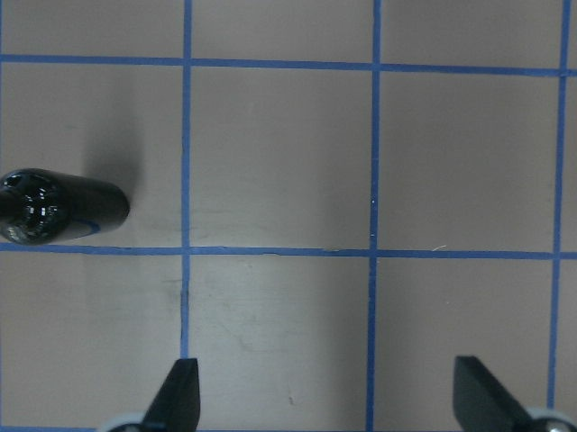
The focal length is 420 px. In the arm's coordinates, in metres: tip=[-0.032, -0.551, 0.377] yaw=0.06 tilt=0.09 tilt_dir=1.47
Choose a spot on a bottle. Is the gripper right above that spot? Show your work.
Bottle: pixel (47, 206)
Spot straight below the gripper: (297, 257)
Error right in the picture ≈ -0.226 m
Error up in the picture ≈ 0.067 m
Picture right, in the arm's axes = (cos(yaw), sin(yaw)) = (cos(0.06), sin(0.06)) = (0.998, 0.060)
Picture up, in the arm's axes = (-sin(yaw), cos(yaw)) = (-0.060, 0.998)
Move = error right × picture right + error up × picture up = -0.226 × (0.998, 0.060) + 0.067 × (-0.060, 0.998) = (-0.230, 0.053) m
New position = tip + move = (-0.032, -0.551) + (-0.230, 0.053) = (-0.262, -0.498) m
Length of the move = √((-0.230)² + 0.053²) = 0.236 m
Lined up (within 0.02 m)? 0.236 ≥ 0.02, so no
